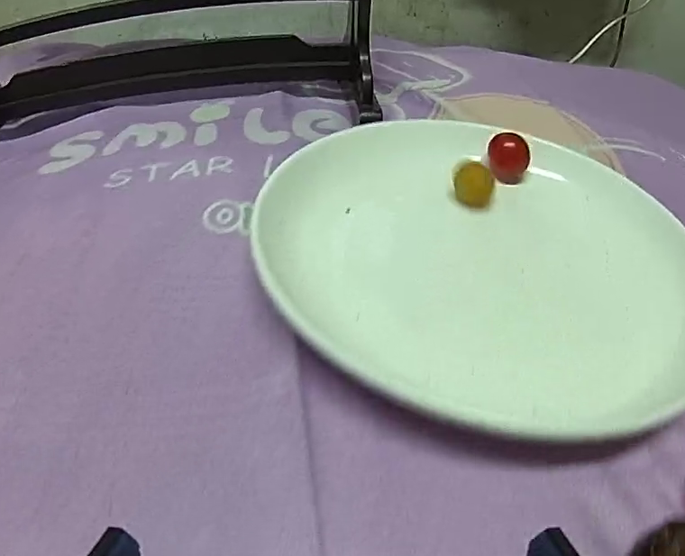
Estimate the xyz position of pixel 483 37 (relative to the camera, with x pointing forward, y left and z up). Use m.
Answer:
(1.049, -0.286, 0.508)

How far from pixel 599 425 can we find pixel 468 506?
0.194 ft

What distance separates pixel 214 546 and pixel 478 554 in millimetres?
97

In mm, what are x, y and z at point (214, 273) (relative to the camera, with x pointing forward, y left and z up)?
(282, 66, 3)

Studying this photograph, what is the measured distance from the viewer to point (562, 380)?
23.9cm

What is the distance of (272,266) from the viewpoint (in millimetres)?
251

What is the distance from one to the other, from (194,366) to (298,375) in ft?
0.154

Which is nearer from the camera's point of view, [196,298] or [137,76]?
[196,298]

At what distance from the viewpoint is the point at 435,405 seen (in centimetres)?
18.7

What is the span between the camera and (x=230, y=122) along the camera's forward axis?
1.358 ft

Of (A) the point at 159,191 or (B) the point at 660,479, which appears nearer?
(B) the point at 660,479

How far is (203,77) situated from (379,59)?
0.187 m

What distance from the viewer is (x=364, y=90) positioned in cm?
40.7

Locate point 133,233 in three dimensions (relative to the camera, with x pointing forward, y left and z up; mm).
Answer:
(307, 120, 29)

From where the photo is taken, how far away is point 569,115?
44.7 cm

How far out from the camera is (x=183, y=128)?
40.5 centimetres

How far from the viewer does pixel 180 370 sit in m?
0.235

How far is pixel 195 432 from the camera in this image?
0.211 m

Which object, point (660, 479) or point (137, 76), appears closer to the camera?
point (660, 479)

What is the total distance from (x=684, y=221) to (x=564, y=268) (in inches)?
5.43

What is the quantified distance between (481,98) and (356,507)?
38.0 cm

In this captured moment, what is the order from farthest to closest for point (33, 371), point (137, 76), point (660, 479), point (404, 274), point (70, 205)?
point (137, 76)
point (70, 205)
point (404, 274)
point (33, 371)
point (660, 479)

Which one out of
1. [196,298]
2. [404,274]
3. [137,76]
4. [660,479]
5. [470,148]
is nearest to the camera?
[660,479]
